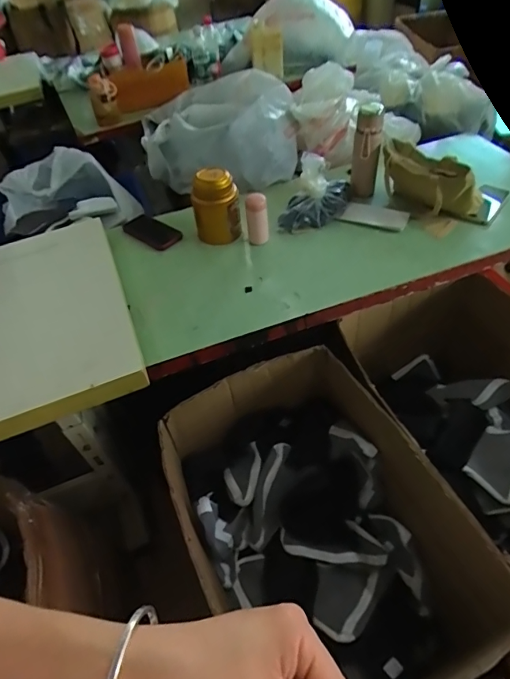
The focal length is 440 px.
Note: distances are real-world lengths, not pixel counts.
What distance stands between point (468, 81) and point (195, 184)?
3.376 ft

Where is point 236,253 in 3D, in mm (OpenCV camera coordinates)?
(-45, -213, 1074)

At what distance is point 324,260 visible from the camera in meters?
1.030

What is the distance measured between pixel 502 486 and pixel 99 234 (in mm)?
1101

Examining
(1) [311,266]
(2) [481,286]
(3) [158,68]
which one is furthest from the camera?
(3) [158,68]

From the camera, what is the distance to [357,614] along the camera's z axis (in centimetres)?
99.7

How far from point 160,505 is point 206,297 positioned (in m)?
0.698

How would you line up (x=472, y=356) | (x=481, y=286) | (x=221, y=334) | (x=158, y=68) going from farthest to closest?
(x=158, y=68)
(x=472, y=356)
(x=481, y=286)
(x=221, y=334)

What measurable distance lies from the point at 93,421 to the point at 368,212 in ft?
2.868

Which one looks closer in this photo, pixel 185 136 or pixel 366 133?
pixel 366 133

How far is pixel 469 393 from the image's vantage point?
1.156 meters

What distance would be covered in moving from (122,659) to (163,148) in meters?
1.308

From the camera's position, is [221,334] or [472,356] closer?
[221,334]

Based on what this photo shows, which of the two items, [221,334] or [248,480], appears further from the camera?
[248,480]

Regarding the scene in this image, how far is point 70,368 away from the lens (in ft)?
2.818

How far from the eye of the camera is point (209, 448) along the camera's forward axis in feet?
3.768

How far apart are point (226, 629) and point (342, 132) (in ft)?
4.294

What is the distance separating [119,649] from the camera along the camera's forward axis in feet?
0.730

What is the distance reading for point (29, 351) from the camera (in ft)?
2.807

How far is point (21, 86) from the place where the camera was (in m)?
1.810

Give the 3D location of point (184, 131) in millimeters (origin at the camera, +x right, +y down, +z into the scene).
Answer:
(-197, -580, 1214)

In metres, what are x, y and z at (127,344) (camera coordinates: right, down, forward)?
(-0.259, 0.011, 0.883)

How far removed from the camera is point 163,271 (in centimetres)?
105.7
